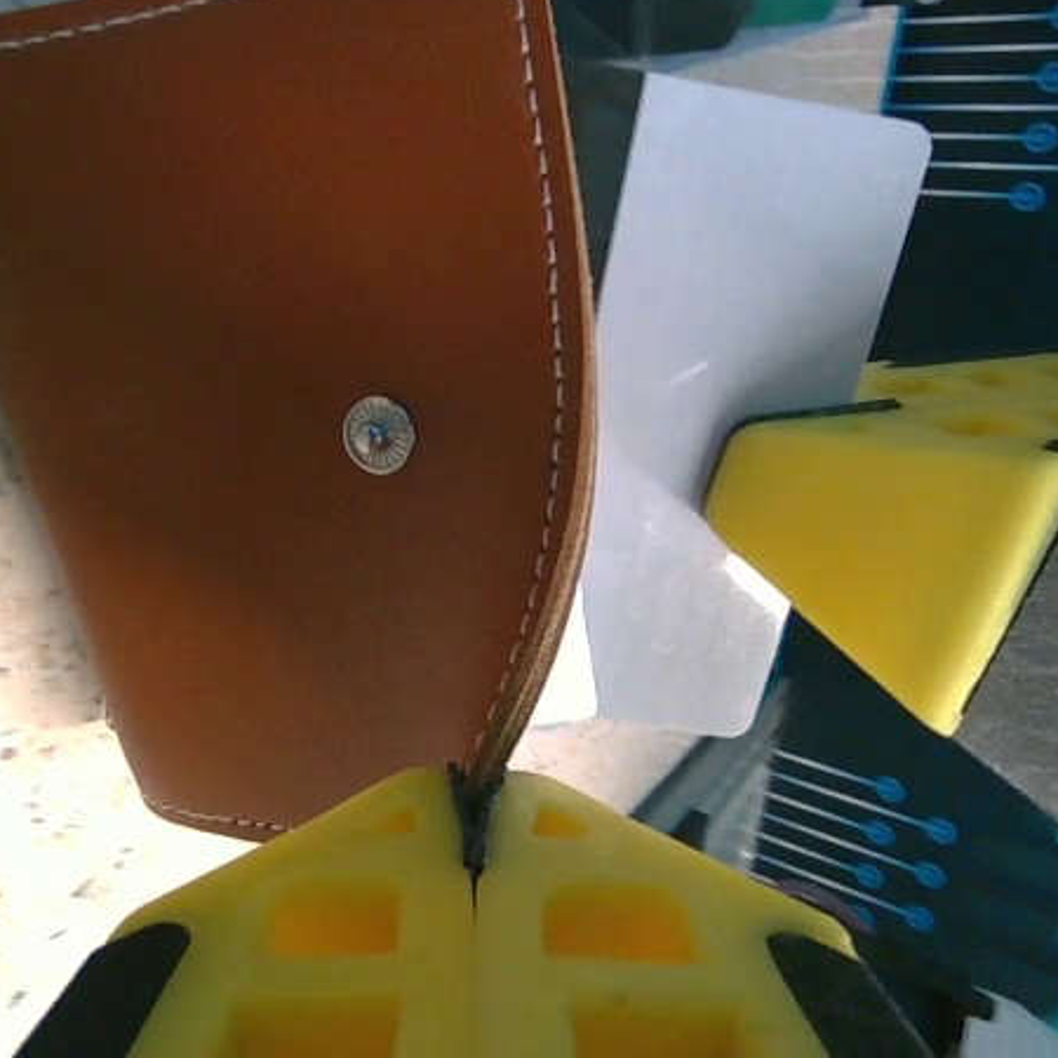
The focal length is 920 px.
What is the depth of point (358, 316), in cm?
9.7
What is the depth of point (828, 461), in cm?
10.9
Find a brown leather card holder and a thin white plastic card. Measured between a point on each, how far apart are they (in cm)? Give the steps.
Brown leather card holder: pixel (252, 353), depth ≈ 10.2 cm
Thin white plastic card: pixel (744, 353), depth ≈ 11.5 cm
Gap in the image plane ≈ 5.9 cm
Depth gap = 11.5 − 10.2 = 1.3 cm
Distance = √(gap in the image plane² + depth gap²) = √(5.9² + 1.3²) = 6.0 cm
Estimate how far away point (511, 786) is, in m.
0.085
